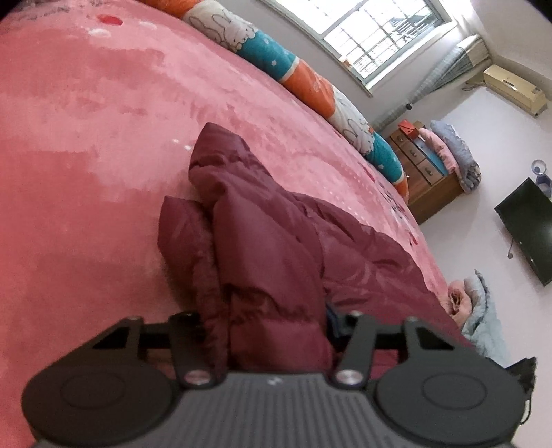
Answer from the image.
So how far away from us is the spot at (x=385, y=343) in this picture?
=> about 0.088 m
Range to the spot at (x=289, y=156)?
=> about 0.397 m
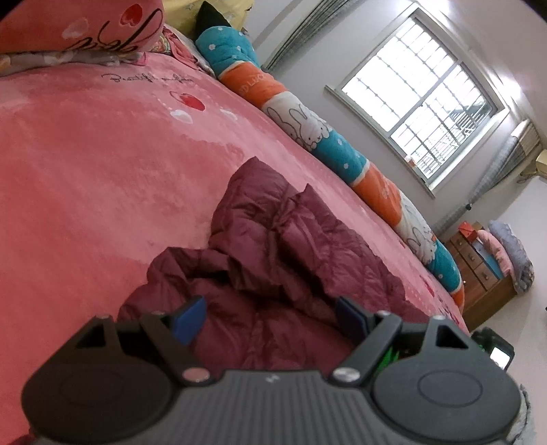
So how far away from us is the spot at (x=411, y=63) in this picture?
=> about 1.641 m
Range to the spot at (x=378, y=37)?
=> about 1.548 m
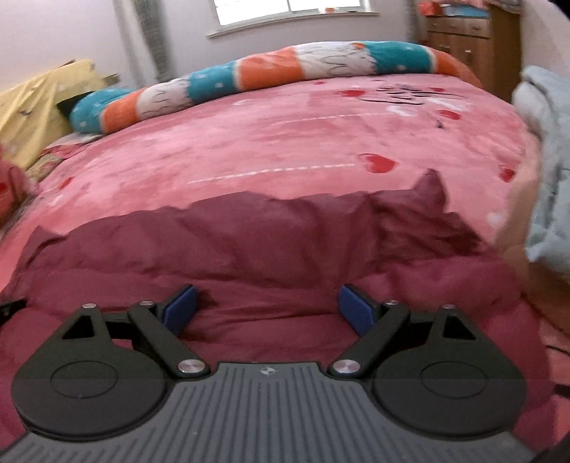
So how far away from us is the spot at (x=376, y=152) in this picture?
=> about 0.325 m
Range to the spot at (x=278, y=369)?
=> about 0.058 m
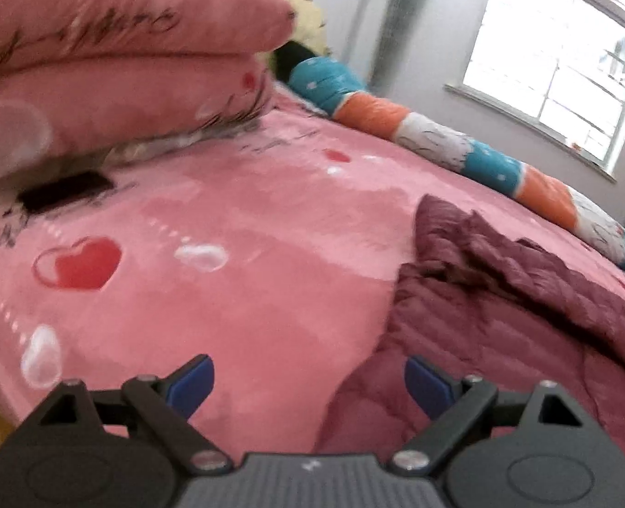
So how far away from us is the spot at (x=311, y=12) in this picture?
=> about 1.396 m
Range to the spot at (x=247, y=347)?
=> about 0.218 m
